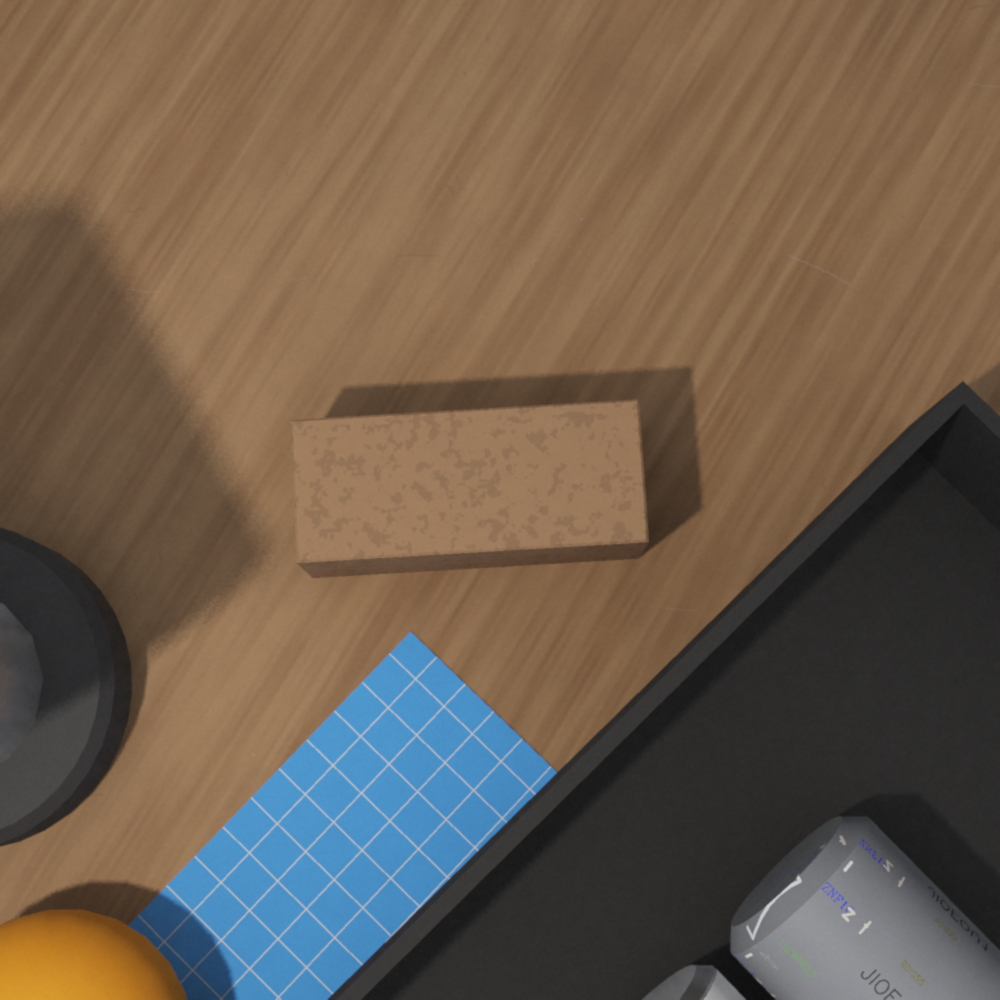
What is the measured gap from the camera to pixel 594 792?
59.8 cm

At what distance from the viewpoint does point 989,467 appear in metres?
0.569

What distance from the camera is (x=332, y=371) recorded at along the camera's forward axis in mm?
623

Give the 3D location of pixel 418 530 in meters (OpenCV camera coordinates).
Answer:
(-0.026, 0.010, 0.566)

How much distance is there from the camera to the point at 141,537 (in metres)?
0.615

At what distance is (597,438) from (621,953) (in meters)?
0.171

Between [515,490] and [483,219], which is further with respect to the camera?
[483,219]

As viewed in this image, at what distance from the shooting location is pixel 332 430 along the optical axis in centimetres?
57.0

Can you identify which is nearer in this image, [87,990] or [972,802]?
[87,990]

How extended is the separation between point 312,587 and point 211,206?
0.462 feet

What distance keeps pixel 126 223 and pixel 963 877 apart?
0.366 m

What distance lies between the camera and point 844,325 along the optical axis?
2.051 feet

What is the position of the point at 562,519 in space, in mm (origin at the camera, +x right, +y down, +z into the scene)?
(20, 6, 566)

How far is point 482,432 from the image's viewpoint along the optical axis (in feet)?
1.871

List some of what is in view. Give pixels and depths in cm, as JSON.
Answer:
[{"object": "box", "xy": [469, 489], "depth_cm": 56.8}]

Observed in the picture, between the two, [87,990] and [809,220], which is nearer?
[87,990]

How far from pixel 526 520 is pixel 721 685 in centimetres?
9.5

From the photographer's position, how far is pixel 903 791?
1.962 ft
